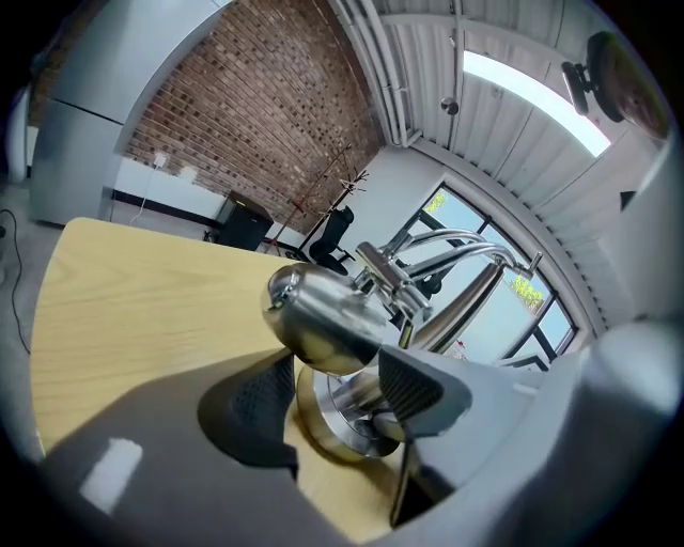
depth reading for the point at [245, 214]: 126.5 cm.
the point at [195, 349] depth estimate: 10.7 cm.
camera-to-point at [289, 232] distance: 247.2 cm.
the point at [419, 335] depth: 14.2 cm.
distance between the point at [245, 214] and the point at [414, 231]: 233.2 cm.
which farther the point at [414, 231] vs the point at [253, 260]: The point at [414, 231].
